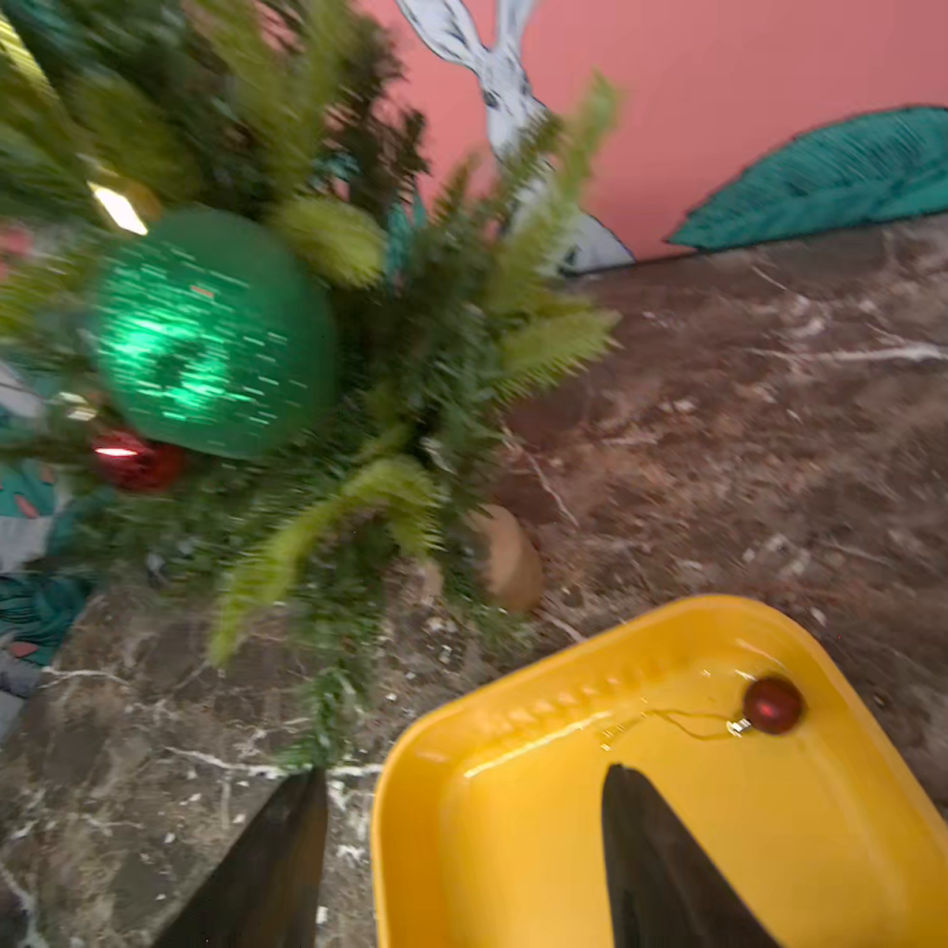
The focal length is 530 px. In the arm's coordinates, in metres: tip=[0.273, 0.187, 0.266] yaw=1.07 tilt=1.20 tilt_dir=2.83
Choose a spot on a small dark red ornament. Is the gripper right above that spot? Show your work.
Small dark red ornament: at (140, 465)
Spot straight below the gripper: (670, 905)
Error right in the picture ≈ -0.090 m
Error up in the picture ≈ 0.082 m
Picture right, in the arm's axes = (cos(yaw), sin(yaw)) = (cos(1.07), sin(1.07)) = (0.480, 0.877)
Picture up, in the arm's axes = (-sin(yaw), cos(yaw)) = (-0.877, 0.480)
Move = error right × picture right + error up × picture up = -0.090 × (0.480, 0.877) + 0.082 × (-0.877, 0.480) = (-0.115, -0.040) m
New position = tip + move = (0.273, 0.187) + (-0.115, -0.040) = (0.158, 0.147) m
Length of the move = √((-0.115)² + (-0.040)²) = 0.122 m
Lined up (within 0.02 m)? 0.122 ≥ 0.02, so no
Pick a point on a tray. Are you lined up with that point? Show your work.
Tray: at (808, 814)
Spot straight below the gripper: (670, 905)
Error right in the picture ≈ 0.076 m
Error up in the picture ≈ 0.032 m
Picture right, in the arm's axes = (cos(yaw), sin(yaw)) = (cos(1.07), sin(1.07)) = (0.480, 0.877)
Picture up, in the arm's axes = (-sin(yaw), cos(yaw)) = (-0.877, 0.480)
Move = error right × picture right + error up × picture up = 0.076 × (0.480, 0.877) + 0.032 × (-0.877, 0.480) = (0.008, 0.082) m
New position = tip + move = (0.273, 0.187) + (0.008, 0.082) = (0.281, 0.269) m
Length of the move = √(0.008² + 0.082²) = 0.082 m
Lined up (within 0.02 m)? 0.082 ≥ 0.02, so no
